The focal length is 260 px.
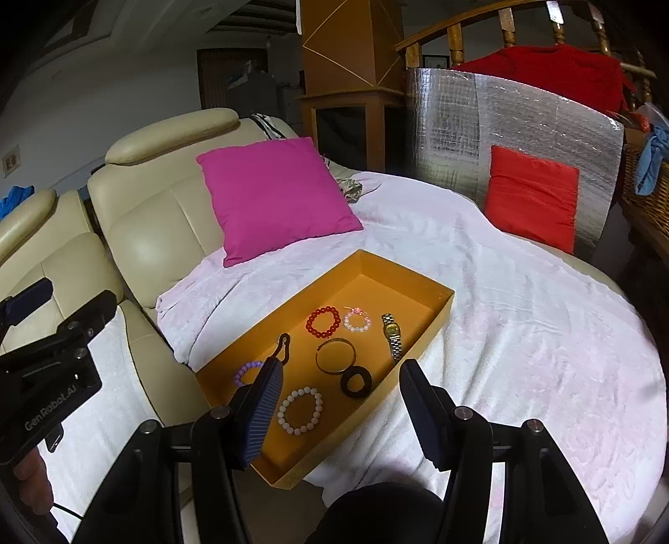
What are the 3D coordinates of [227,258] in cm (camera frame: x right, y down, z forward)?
(-28.6, -9.3, 61.7)

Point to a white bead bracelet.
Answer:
(300, 410)

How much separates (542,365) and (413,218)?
1.812ft

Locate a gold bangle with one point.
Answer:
[335,356]

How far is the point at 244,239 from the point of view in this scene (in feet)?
1.98

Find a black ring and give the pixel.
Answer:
(356,380)

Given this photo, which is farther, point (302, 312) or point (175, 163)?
point (175, 163)

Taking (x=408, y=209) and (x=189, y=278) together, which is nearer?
(x=189, y=278)

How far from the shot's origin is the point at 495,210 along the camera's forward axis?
0.79 metres

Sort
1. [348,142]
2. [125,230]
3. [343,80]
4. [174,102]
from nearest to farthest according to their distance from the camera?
[125,230] → [343,80] → [348,142] → [174,102]

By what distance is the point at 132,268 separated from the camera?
534 millimetres

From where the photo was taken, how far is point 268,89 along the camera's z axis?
10.640 feet

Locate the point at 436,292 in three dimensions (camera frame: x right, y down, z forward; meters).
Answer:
(0.159, -0.004, 0.397)

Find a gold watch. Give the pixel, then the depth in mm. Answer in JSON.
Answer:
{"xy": [393, 336], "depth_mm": 385}

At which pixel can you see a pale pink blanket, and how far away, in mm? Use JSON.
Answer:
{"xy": [522, 318], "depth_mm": 392}

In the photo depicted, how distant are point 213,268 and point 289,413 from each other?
44.9 cm

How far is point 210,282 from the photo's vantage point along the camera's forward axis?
1.883 feet

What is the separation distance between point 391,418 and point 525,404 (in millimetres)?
202

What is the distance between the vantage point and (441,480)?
0.23 m

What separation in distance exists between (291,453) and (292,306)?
22.8 centimetres

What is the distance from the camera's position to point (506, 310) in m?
0.41

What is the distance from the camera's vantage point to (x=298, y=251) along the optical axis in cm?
63.6

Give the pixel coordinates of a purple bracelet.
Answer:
[245, 373]
